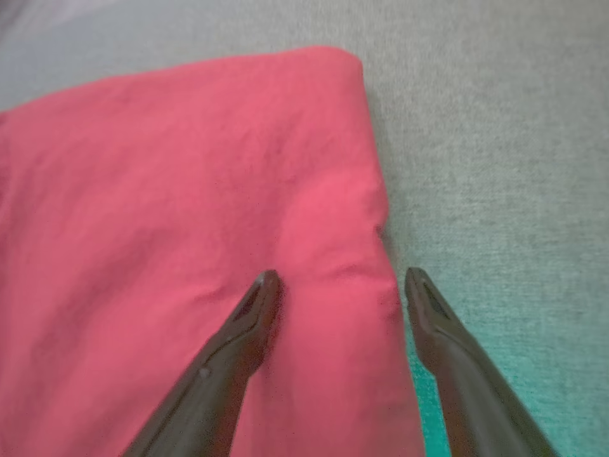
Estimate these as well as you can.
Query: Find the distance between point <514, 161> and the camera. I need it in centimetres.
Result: 11.7 cm
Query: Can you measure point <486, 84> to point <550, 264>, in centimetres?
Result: 8.6 cm
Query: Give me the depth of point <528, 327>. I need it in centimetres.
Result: 9.4 cm
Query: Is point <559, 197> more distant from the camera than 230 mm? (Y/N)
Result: N
